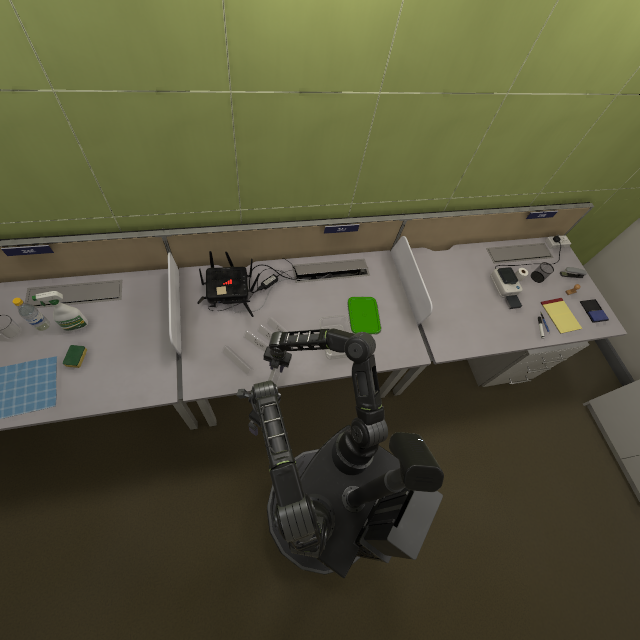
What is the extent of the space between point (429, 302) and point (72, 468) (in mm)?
2175

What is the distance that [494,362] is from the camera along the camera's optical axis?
8.202 ft

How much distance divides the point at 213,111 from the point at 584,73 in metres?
1.513

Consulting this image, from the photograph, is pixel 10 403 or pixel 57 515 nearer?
pixel 10 403

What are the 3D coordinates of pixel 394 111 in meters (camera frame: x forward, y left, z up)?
(1.533, -0.303, 0.847)

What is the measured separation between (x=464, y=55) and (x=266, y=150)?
0.823 metres

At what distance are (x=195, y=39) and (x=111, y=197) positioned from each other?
0.755 m

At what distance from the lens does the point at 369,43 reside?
1.292 meters

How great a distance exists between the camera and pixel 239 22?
3.824 ft

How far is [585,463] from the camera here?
8.268ft

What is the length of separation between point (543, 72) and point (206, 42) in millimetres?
1303

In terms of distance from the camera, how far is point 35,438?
2.196 m

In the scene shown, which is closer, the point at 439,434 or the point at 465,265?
the point at 465,265

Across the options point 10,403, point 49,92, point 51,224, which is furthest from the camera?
point 51,224

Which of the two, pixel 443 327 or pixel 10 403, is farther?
pixel 443 327

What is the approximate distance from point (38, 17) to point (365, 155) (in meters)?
1.185

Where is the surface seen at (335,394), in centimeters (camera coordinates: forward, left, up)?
(254.9, -10.5, -50.3)

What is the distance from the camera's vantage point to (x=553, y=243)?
2.394 metres

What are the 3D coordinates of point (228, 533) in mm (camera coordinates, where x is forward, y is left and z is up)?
(2078, 504, -1176)

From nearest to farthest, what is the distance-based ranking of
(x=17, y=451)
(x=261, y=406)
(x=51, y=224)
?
(x=261, y=406) < (x=51, y=224) < (x=17, y=451)

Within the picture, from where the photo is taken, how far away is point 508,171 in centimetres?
196.1

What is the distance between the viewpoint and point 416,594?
2.043 meters

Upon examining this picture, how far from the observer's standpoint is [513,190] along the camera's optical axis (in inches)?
82.60
